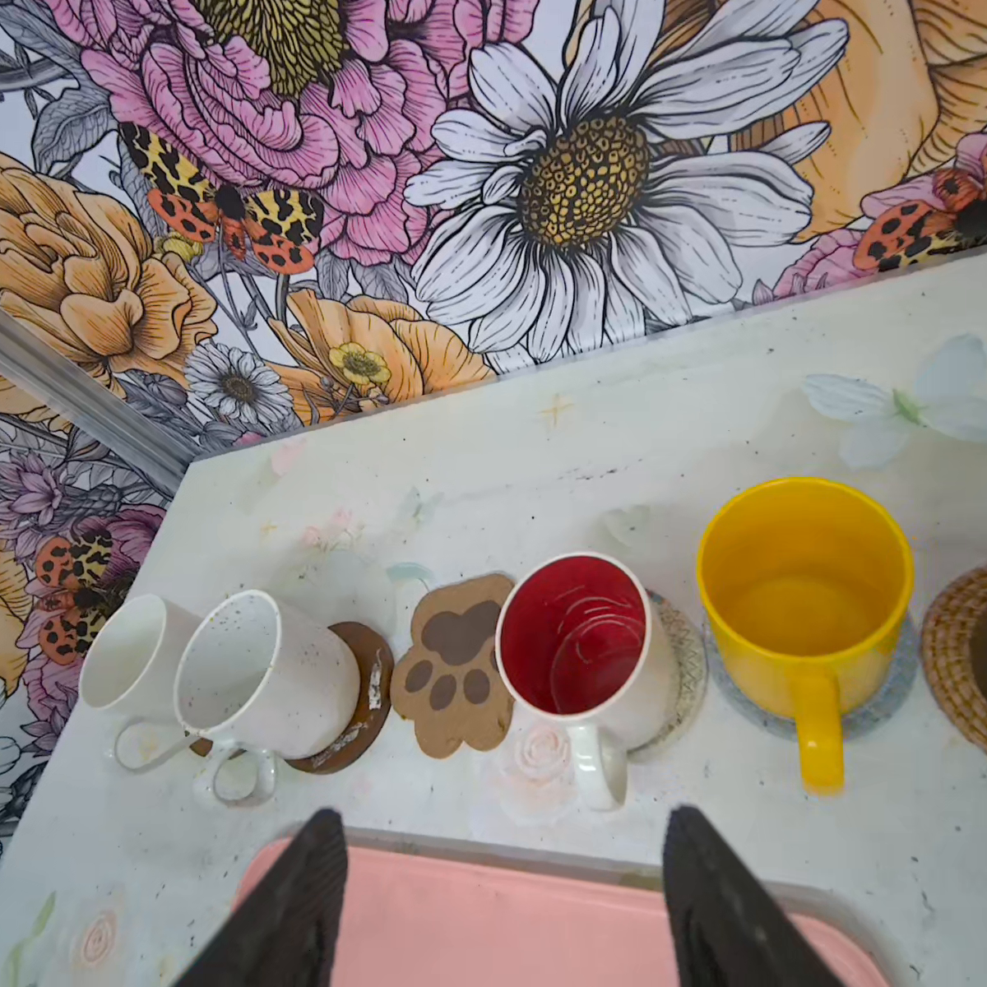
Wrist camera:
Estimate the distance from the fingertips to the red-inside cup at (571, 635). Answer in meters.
0.267 metres
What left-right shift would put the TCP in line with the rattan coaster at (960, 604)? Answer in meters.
right by 0.241 metres
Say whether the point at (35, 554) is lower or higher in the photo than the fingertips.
higher
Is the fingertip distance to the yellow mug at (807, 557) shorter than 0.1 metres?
nope
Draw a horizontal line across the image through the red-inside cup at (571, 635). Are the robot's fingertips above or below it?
below
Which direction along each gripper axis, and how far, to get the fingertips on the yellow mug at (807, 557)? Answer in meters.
right by 0.164 metres, down by 0.060 metres, forward by 0.190 metres
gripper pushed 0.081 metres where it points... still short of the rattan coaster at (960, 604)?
yep
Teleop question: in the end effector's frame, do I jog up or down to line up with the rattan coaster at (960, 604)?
down
